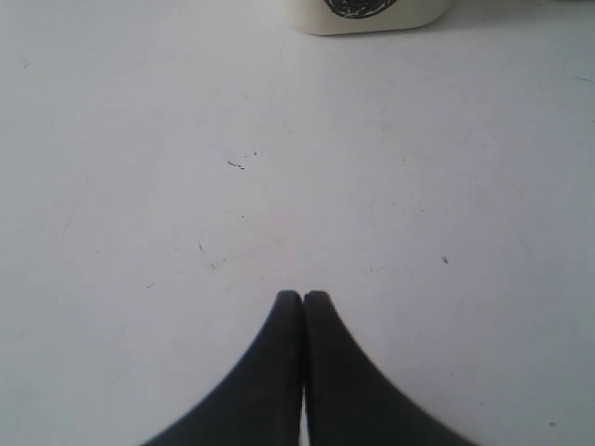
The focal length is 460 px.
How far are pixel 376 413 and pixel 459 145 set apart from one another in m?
0.27

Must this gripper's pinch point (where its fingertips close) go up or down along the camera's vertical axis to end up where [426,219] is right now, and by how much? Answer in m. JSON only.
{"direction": "up", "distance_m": 0.022}

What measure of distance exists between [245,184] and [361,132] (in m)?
0.09

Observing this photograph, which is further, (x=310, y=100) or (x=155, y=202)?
(x=310, y=100)

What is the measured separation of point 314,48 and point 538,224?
23.9 centimetres

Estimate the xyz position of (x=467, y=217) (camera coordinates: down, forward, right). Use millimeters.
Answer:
(9, 270, 101)

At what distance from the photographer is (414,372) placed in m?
0.21

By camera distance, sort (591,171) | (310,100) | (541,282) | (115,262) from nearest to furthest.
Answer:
(541,282)
(115,262)
(591,171)
(310,100)

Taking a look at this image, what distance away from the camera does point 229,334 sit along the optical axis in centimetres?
23.1

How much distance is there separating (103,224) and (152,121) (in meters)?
0.10

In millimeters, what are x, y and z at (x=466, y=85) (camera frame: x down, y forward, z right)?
(-89, 354, 131)

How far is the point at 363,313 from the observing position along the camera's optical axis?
0.23m

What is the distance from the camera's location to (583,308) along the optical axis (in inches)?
8.97

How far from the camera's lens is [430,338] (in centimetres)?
22.2

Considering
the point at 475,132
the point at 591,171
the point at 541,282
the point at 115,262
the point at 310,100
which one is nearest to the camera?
the point at 541,282

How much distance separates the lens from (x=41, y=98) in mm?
387

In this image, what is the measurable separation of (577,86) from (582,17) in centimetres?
10.6

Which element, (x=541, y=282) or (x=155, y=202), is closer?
(x=541, y=282)

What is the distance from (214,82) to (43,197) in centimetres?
15.9

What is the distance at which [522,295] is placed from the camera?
0.23m

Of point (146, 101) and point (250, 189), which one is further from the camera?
point (146, 101)

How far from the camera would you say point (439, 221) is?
0.885 ft

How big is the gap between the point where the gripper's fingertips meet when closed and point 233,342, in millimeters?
119

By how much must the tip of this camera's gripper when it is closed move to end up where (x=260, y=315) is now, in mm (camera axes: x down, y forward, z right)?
(27, 117, -20)

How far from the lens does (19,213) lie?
0.30 meters

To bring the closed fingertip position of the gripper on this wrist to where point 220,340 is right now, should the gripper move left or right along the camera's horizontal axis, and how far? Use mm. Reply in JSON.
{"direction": "left", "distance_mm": 39}

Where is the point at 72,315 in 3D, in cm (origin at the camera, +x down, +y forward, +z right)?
(6.0, 24.6, -11.9)
